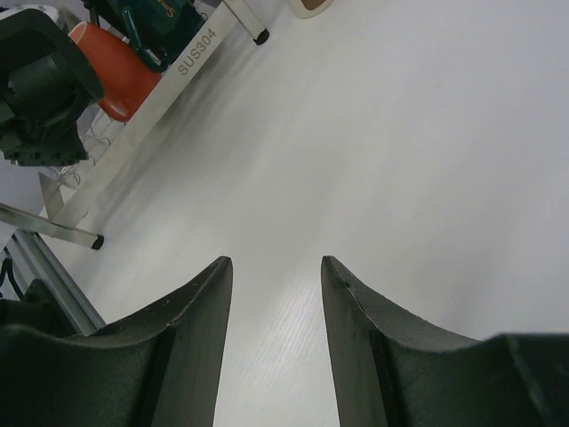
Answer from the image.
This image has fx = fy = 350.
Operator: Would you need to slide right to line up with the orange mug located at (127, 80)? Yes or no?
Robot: no
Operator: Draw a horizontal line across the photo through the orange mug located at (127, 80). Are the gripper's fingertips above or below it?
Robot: below
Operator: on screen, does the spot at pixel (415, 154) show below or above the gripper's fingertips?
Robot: above
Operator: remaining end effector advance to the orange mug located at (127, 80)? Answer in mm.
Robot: 330 millimeters
